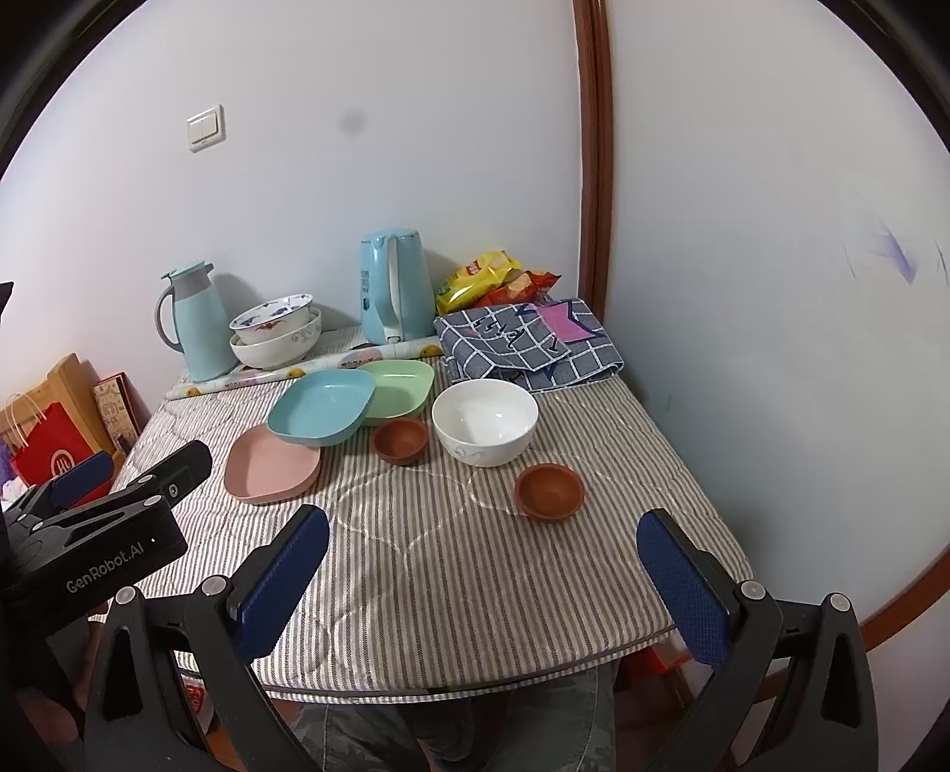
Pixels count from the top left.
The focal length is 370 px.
If only a small patch of counter is free, is the brown clay bowl at (549, 492) the better one to put there rather than the pale blue thermos jug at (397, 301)? -> yes
A tally swapped the sizes of the two items. Which item, the brown clay bowl at (549, 492) or the pale blue thermos jug, did it record as the small one? -> the pale blue thermos jug
